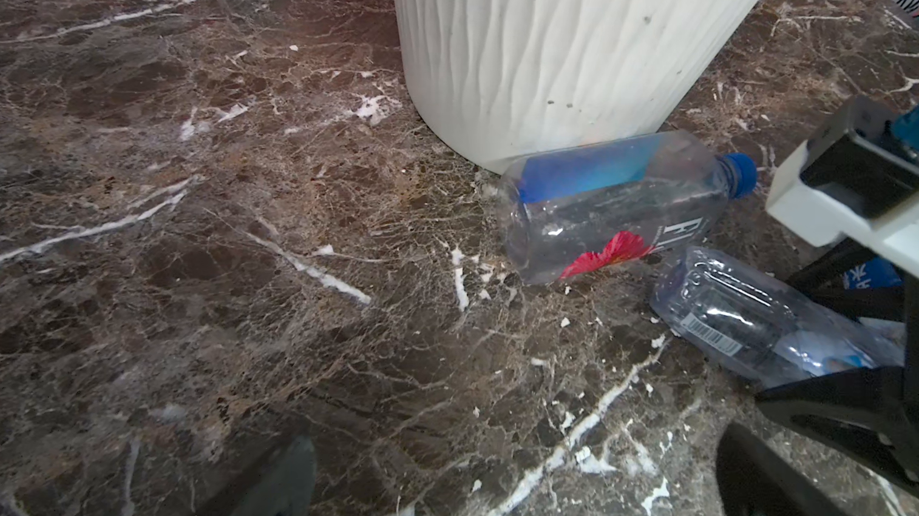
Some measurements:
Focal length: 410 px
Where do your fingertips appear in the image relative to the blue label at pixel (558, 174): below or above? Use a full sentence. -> The fingertips appear below the blue label at pixel (558, 174) in the image.
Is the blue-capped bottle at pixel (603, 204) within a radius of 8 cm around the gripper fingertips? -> No
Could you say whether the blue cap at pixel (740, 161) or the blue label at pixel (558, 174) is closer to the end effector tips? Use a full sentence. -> Weighing the blue cap at pixel (740, 161) against the blue label at pixel (558, 174), the one closer to the hand is the blue label.
